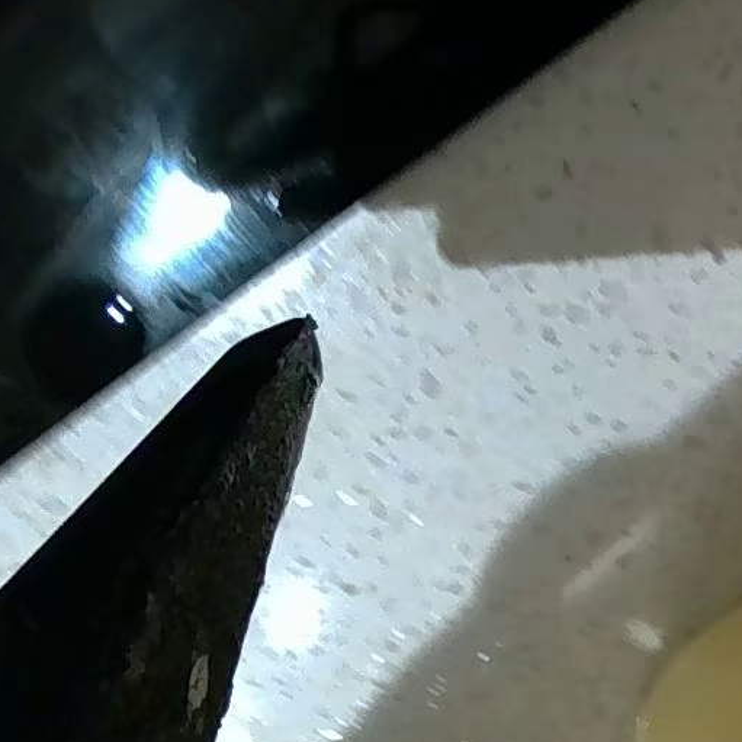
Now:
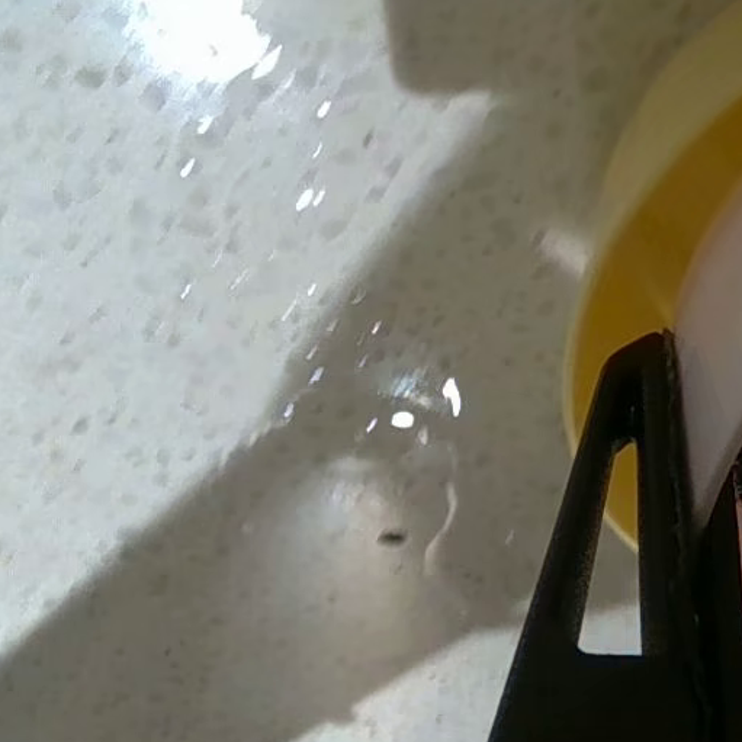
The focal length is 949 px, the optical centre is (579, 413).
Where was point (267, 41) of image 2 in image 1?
[484, 588]
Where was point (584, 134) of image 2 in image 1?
[680, 666]
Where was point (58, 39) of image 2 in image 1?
[341, 570]
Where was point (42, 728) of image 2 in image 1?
out of view
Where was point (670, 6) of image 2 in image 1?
out of view
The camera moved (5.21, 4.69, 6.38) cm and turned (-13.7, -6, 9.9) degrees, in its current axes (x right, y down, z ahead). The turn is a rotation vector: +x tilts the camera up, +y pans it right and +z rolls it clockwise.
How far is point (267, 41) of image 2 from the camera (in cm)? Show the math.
Same point in image 1: (484, 588)
Lens distortion: small
With the camera's turn undone = (484, 588) rotated by (13.7, 6, -9.9) degrees = (596, 365)
Parallax in x = 596 - 267 = 329 px
Pixels from centre = 596 - 579 = 17 px
Depth = (focal length * move right - pixels from centre * move ahead) / parallax = (949 * 5.21 - 17 * 6.38) / 329 = (4944.29 - 108.46) / 329 = 4835.83 / 329 = 14.7 cm
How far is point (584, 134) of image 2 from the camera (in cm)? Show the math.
Same point in image 1: (680, 666)
Lens distortion: small
With the camera's turn undone = (680, 666) rotated by (13.7, 6, -9.9) degrees = (799, 407)
Parallax in y = 407 - 134 = 273 px
Pixels from centre = 407 - 413 = -6 px
Depth = (focal length * move down - pixels from centre * move ahead) / parallax = (949 * 4.69 - (-6) * 6.38) / 273 = (4450.81 - (-38.28)) / 273 = 4489.09 / 273 = 16.4 cm
